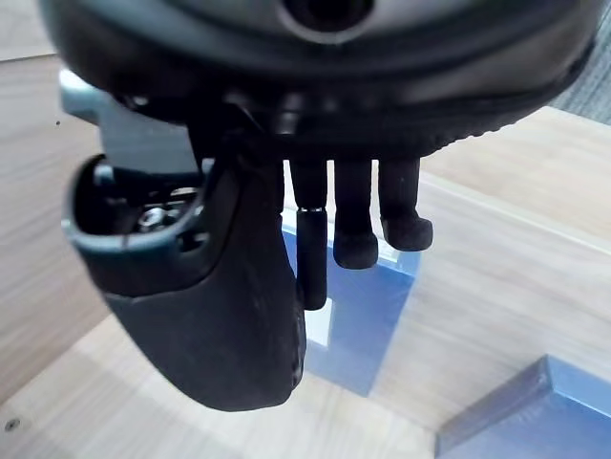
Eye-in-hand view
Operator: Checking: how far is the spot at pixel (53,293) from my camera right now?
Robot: about 374 millimetres
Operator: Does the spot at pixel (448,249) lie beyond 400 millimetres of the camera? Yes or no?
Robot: no
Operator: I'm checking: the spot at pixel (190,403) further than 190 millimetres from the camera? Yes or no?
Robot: yes
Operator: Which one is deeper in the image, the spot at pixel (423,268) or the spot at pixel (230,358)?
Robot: the spot at pixel (423,268)
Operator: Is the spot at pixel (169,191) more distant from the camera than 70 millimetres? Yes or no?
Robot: no
